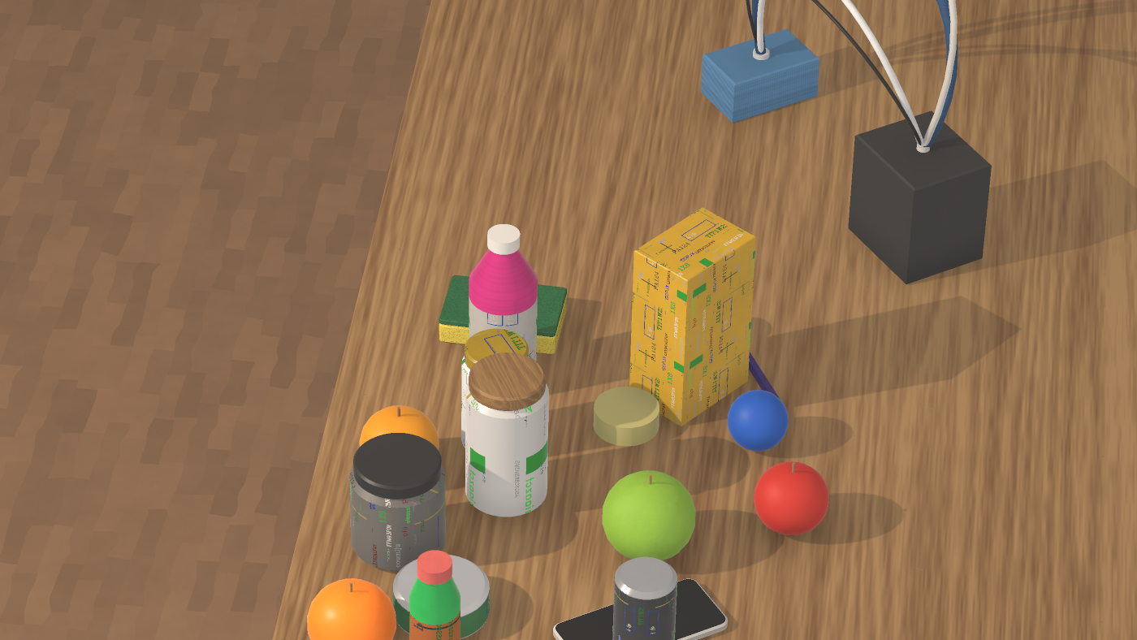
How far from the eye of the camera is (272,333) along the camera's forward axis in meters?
5.15

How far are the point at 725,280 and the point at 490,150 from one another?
48.0cm

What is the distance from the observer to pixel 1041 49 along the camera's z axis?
428.6cm

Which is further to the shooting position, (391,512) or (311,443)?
(311,443)

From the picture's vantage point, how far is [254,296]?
17.099 feet

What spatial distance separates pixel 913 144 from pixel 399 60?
180.5 cm

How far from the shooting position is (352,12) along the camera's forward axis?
18.822 ft

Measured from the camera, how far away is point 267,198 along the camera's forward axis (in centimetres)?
538.1

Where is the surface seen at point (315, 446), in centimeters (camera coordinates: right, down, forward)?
(-31.1, 15.5, 497.6)

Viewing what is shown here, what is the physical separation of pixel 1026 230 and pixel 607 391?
51.3 centimetres

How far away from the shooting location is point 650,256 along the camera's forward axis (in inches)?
145.69

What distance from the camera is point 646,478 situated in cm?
359.8

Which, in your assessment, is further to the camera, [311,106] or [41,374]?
[311,106]

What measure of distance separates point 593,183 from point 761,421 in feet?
1.51

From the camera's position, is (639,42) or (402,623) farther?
(639,42)

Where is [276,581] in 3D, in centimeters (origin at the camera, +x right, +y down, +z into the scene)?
(-34.5, 31.0, 477.7)

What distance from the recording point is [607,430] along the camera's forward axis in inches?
147.62
